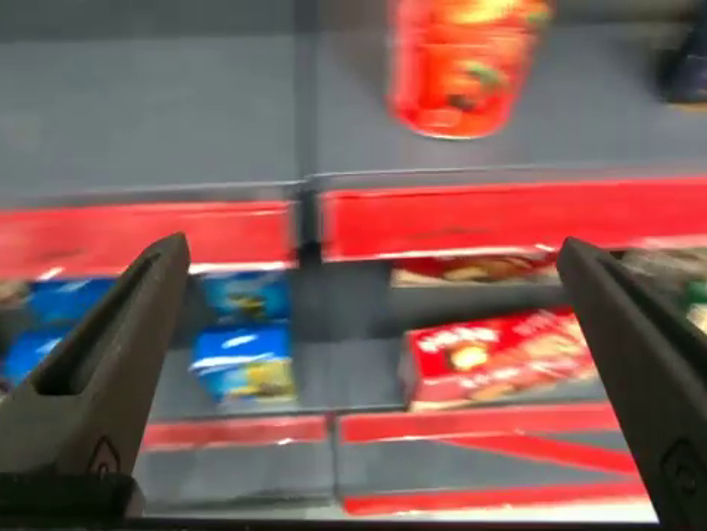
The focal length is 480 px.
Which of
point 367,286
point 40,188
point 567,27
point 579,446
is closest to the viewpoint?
point 40,188

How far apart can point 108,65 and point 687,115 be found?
354 mm

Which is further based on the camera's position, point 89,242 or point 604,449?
point 604,449

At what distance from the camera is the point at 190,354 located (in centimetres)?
61.0

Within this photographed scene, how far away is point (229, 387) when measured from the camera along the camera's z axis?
0.539m

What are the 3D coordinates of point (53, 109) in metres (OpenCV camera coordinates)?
(-0.182, -0.094, 0.286)

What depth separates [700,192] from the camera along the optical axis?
10.12 inches

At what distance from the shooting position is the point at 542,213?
0.260 meters

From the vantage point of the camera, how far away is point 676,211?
263 millimetres

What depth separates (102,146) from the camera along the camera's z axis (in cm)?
26.8

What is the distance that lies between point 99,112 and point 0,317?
1.618ft

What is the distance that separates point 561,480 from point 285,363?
62.9cm

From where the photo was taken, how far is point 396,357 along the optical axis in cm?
61.6

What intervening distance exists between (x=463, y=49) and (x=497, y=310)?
47.4 cm

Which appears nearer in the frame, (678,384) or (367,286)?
(678,384)

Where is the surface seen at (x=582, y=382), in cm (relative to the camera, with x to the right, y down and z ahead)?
(27.5, 14.1, 58.4)

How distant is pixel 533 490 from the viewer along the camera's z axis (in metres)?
0.844

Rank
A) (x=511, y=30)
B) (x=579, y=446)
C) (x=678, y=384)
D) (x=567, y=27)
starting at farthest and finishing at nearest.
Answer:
(x=579, y=446), (x=567, y=27), (x=511, y=30), (x=678, y=384)

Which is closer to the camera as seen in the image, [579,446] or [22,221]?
[22,221]

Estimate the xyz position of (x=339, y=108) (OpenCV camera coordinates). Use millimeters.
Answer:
(-8, -92, 281)

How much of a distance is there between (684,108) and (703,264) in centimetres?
39.1

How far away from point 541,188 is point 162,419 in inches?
20.00

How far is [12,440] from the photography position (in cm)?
6.6
